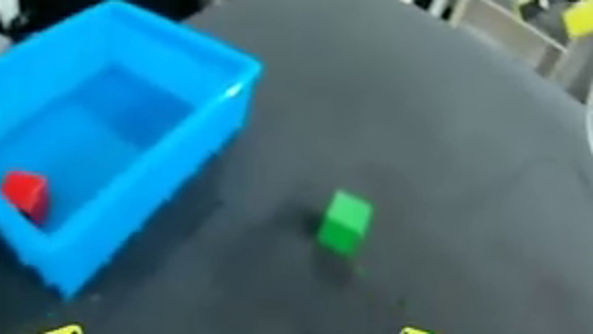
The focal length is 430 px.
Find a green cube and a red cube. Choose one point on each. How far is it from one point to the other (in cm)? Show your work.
Green cube: pixel (343, 220), depth ~ 30.2 cm
Red cube: pixel (23, 194), depth ~ 26.0 cm
Difference across the image ~ 21.9 cm
Depth difference = 30.2 - 26.0 = 4.2 cm
Distance = sqrt(difference across the image**2 + depth difference**2) = sqrt(21.9**2 + 4.2**2) = 22.3 cm
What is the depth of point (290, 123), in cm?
41.1
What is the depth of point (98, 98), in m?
0.381
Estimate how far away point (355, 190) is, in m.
0.366
